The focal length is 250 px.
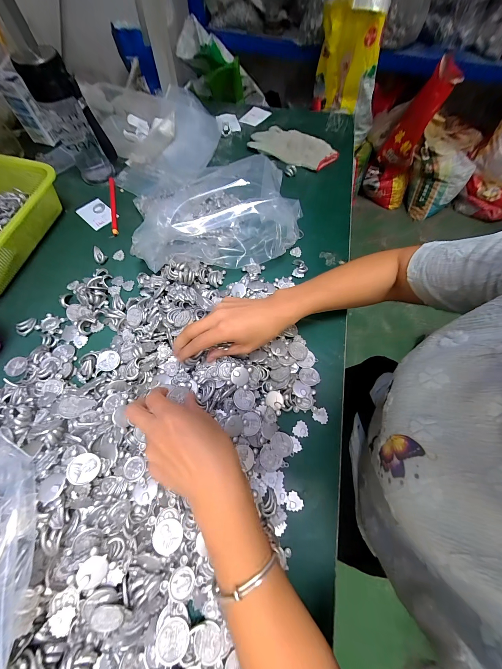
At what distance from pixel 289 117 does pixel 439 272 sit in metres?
0.58

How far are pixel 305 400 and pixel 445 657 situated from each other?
0.719 ft

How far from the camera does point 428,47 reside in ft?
3.84

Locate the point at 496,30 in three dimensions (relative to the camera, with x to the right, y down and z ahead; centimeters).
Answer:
(108.8, -134.3, 109.3)

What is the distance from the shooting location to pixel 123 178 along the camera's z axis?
1.740ft

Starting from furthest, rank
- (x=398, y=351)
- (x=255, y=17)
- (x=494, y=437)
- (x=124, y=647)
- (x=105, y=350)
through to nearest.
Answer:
(x=255, y=17)
(x=398, y=351)
(x=105, y=350)
(x=124, y=647)
(x=494, y=437)

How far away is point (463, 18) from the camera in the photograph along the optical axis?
103.1 cm

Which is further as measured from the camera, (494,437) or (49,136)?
(49,136)

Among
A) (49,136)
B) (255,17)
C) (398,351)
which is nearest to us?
(49,136)

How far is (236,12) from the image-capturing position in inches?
61.57

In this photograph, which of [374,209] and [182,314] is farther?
[374,209]

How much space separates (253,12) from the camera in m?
1.41

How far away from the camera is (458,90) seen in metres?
1.24

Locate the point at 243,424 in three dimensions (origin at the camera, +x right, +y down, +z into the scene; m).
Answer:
(-0.009, 0.115, 0.316)

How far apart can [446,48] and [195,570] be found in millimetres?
1994

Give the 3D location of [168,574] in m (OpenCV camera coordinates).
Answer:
(-0.082, 0.240, 0.248)

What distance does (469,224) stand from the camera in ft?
5.14

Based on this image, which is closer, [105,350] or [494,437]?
[494,437]

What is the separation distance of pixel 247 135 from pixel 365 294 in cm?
54.3

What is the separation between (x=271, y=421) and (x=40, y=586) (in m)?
0.27

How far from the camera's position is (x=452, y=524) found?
17.3 centimetres

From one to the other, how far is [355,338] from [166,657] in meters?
1.14

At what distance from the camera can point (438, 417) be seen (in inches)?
8.42
